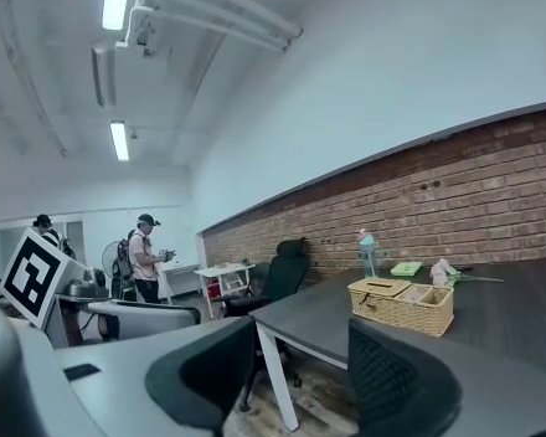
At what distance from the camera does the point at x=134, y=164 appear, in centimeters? Roughly 402.7 centimeters from the viewpoint.
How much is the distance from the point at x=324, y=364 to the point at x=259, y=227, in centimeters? About 157.4 centimeters.
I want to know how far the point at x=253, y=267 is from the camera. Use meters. Approximately 2.321 meters.
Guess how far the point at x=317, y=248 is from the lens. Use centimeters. Approximately 150.3 centimeters.
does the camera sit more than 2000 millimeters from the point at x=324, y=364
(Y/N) N
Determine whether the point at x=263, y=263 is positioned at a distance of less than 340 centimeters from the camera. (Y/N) Y
